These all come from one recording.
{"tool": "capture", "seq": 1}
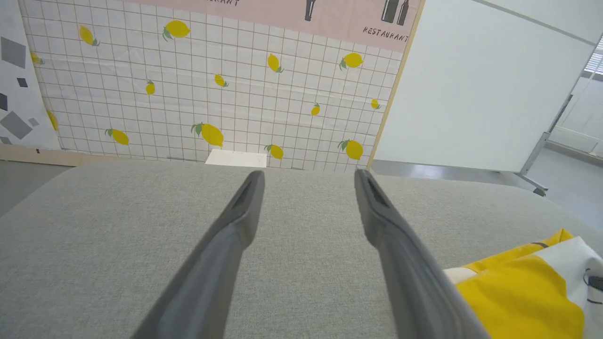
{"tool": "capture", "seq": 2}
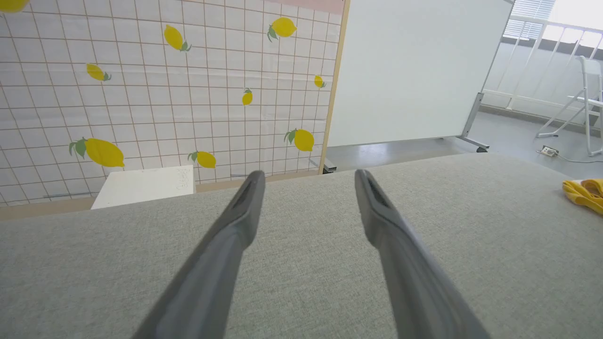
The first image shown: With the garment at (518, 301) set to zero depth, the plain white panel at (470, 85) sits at 36.0 inches.
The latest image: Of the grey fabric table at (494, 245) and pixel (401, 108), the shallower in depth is the grey fabric table at (494, 245).
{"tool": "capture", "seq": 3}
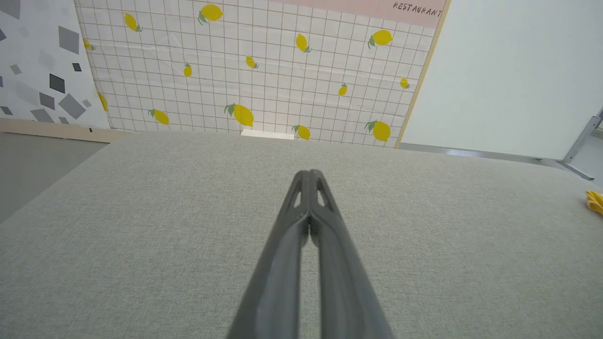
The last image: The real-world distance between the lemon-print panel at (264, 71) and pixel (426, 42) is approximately 23.4 inches.
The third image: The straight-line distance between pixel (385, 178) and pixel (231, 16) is 29.3 inches.
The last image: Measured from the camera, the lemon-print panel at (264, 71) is 33.7 inches away.
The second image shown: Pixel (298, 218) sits 9.0 inches from the camera.
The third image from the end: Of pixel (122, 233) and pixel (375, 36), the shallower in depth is pixel (122, 233).
